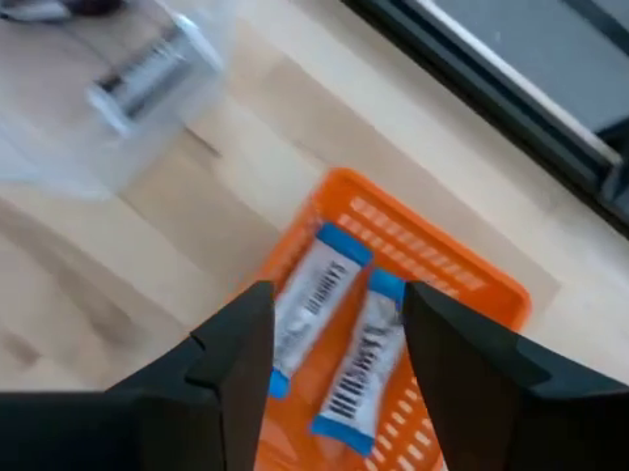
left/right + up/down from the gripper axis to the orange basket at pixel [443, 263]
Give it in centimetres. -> 5.5 to the right and 3.3 down
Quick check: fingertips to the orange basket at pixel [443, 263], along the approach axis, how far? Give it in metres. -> 0.098
